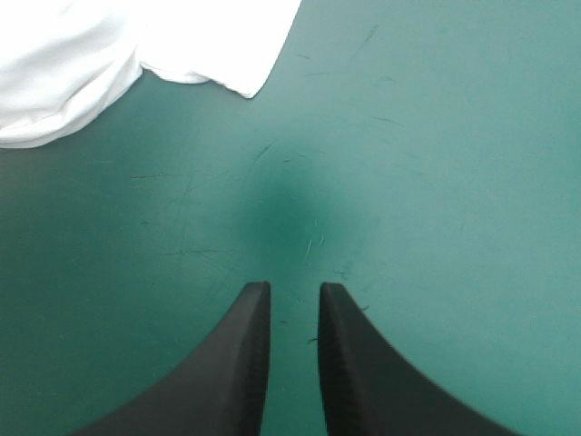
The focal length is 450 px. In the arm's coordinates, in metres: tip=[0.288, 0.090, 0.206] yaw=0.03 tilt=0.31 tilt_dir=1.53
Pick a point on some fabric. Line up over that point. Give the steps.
Fabric: pixel (71, 54)
Going straight down, the gripper lands at: (286, 244)
Gap right in the picture ≈ -0.106 m
Gap up in the picture ≈ 0.093 m
Picture right, in the arm's axes = (cos(yaw), sin(yaw)) = (cos(0.03), sin(0.03)) = (1.000, 0.030)
Picture up, in the arm's axes = (-sin(yaw), cos(yaw)) = (-0.030, 1.000)
Move = gap right * picture right + gap up * picture up = -0.106 * (1.000, 0.030) + 0.093 * (-0.030, 1.000) = (-0.109, 0.090) m
Target = tip + move = (0.288, 0.090) + (-0.109, 0.090) = (0.179, 0.180) m
Distance to move = sqrt((-0.109)^2 + 0.090^2) = 0.141 m
Lined up already (within 0.02 m)? 0.141 >= 0.02, so no
